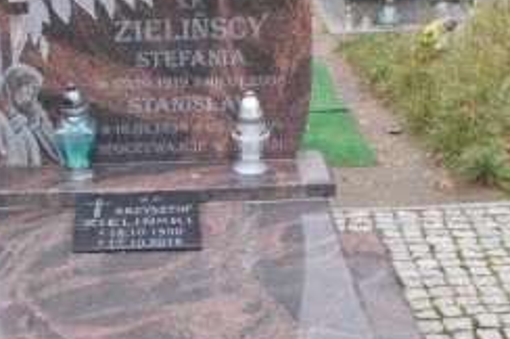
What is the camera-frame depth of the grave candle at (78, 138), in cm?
314.7
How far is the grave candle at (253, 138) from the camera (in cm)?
315.0
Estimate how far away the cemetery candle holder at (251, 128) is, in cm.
315.0
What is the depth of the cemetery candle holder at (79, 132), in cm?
314.7
